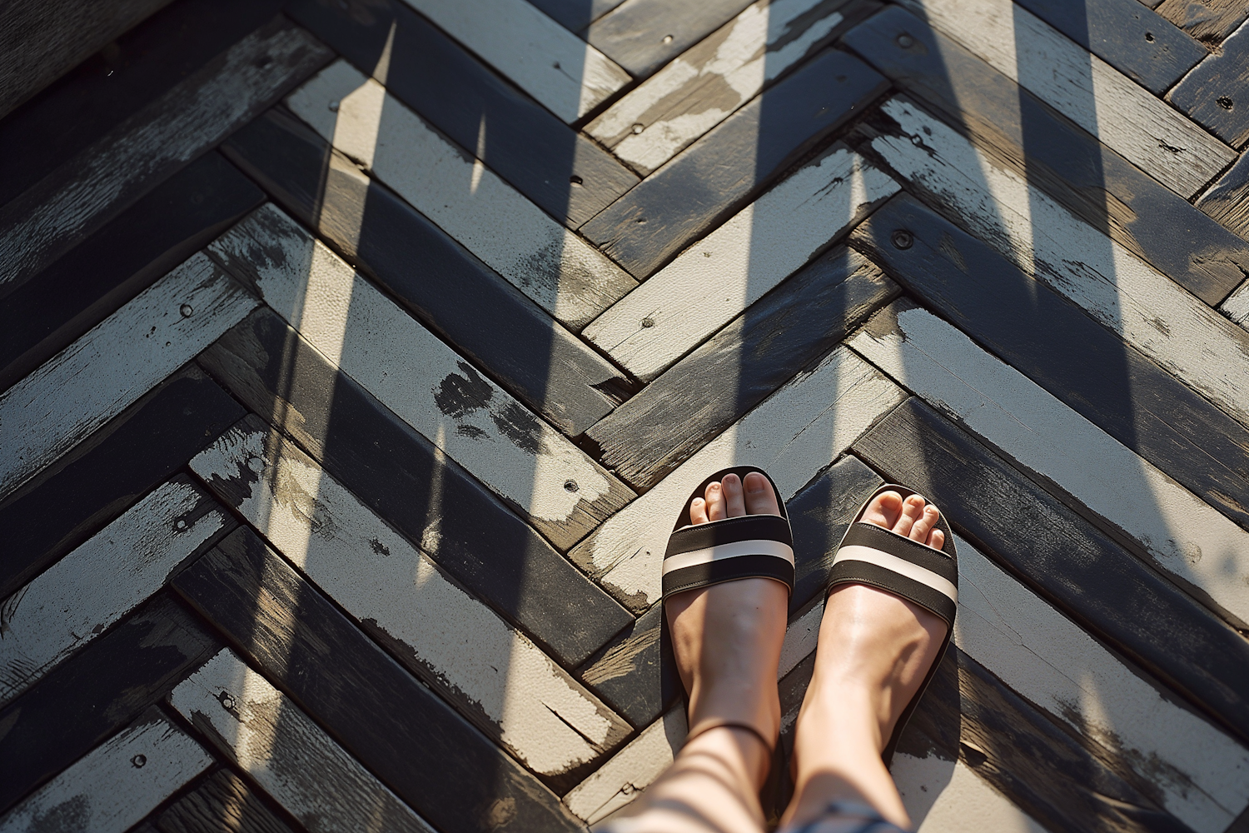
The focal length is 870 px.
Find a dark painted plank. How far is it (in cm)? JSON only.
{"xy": [416, 488], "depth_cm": 68.5}
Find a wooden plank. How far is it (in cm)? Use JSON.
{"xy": [411, 607], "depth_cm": 66.2}
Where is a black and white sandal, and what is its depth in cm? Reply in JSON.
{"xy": [901, 578], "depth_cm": 65.1}
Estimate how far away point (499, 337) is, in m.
0.712
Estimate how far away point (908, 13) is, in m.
0.789
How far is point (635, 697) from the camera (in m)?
0.650
